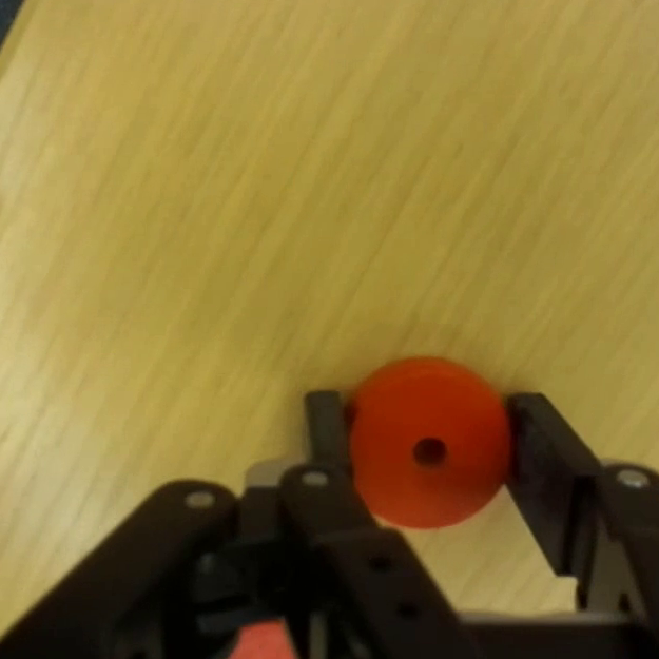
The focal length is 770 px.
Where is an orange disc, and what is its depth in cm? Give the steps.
Position in the image: (432, 446)
Endpoints: (431, 357), (431, 527)
Span in pixels = 527 − 357 = 170 px
Actual span ≈ 3.6 cm
Depth = focal length × actual span ÷ span in pixels = 770 × 3.6 ÷ 170 = 16.3 cm
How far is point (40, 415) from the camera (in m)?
0.172
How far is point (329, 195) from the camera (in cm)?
16.0
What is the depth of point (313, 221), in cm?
16.1
